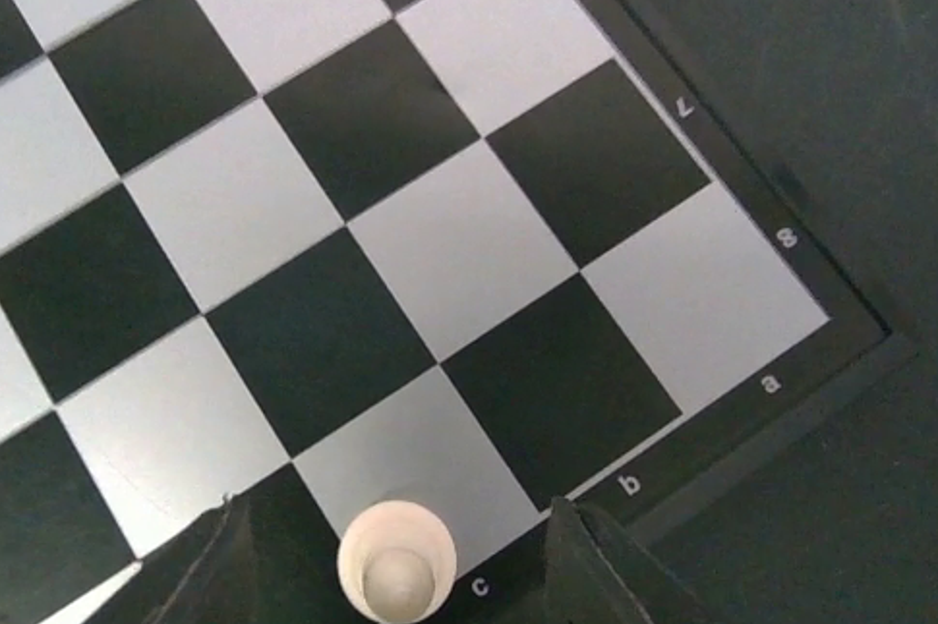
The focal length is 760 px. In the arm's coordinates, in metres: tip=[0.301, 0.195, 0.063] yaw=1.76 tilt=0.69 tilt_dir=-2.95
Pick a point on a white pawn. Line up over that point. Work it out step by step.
White pawn: at (397, 551)
Going straight down, the gripper lands at: (400, 526)
Error right in the image ≈ 0.000 m
Error up in the image ≈ -0.004 m
Image right, in the arm's axes = (cos(yaw), sin(yaw)) = (cos(1.76), sin(1.76)) = (-0.188, 0.982)
Image up, in the arm's axes = (-sin(yaw), cos(yaw)) = (-0.982, -0.188)
Move = error right * image right + error up * image up = 0.000 * (-0.188, 0.982) + (-0.004) * (-0.982, -0.188) = (0.004, 0.001) m
Target = tip + move = (0.301, 0.195) + (0.004, 0.001) = (0.305, 0.196) m
Length of the move = sqrt(0.004^2 + 0.001^2) = 0.004 m
Already lined up (within 0.02 m)? 0.004 < 0.02, so yes
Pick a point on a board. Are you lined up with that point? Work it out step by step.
Board: at (221, 155)
Going straight down, the gripper lands at: (400, 526)
Error right in the image ≈ -0.034 m
Error up in the image ≈ 0.069 m
Image right, in the arm's axes = (cos(yaw), sin(yaw)) = (cos(1.76), sin(1.76)) = (-0.188, 0.982)
Image up, in the arm's axes = (-sin(yaw), cos(yaw)) = (-0.982, -0.188)
Move = error right * image right + error up * image up = -0.034 * (-0.188, 0.982) + 0.069 * (-0.982, -0.188) = (-0.061, -0.046) m
Target = tip + move = (0.301, 0.195) + (-0.061, -0.046) = (0.240, 0.149) m
Length of the move = sqrt((-0.061)^2 + (-0.046)^2) = 0.076 m
Lined up (within 0.02 m)? 0.076 >= 0.02, so no
